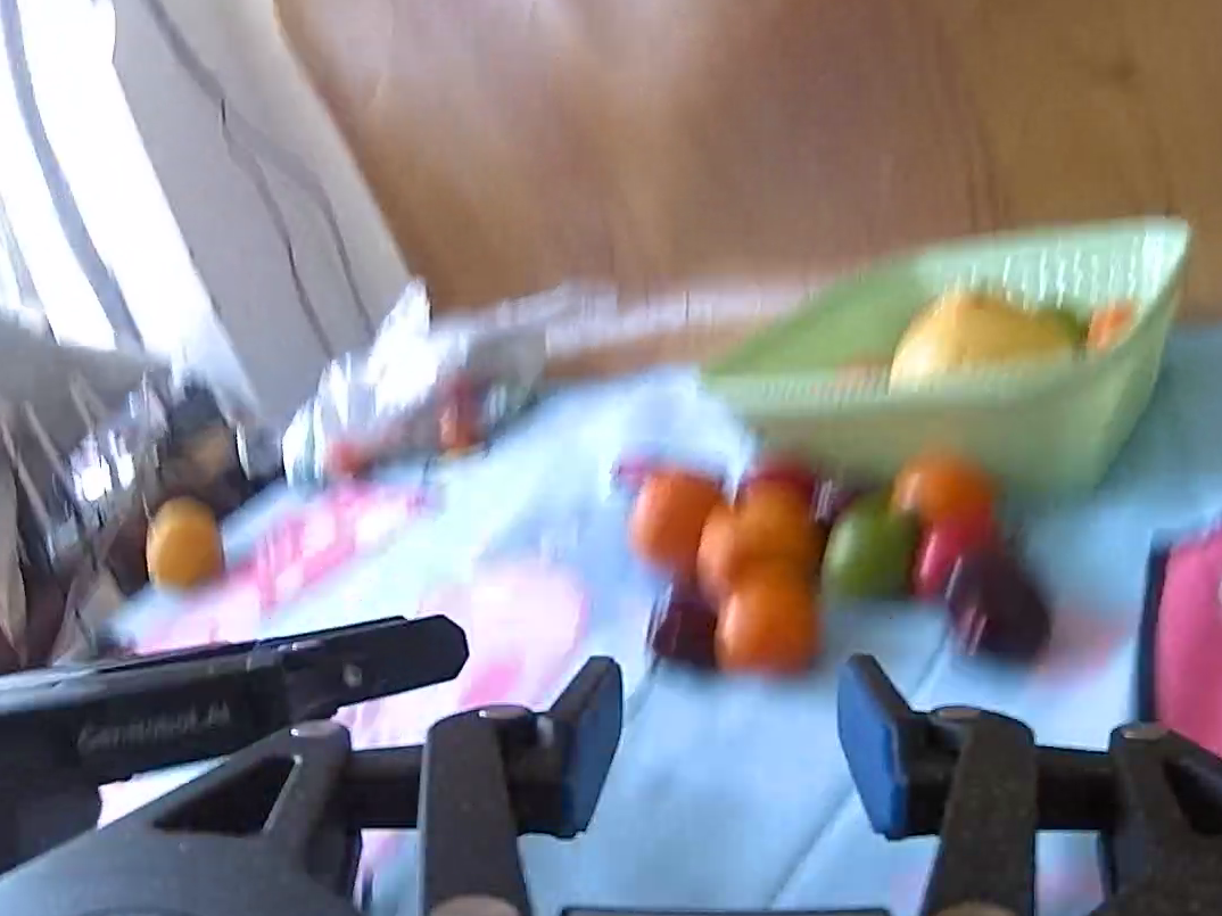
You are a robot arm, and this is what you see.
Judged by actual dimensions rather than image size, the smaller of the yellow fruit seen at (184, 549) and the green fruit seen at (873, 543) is the green fruit.
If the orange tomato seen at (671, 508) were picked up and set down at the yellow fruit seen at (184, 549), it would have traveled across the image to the left.
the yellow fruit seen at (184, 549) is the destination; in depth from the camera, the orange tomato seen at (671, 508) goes farther
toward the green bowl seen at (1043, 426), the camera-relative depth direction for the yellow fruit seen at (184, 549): closer
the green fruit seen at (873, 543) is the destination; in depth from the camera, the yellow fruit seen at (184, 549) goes closer
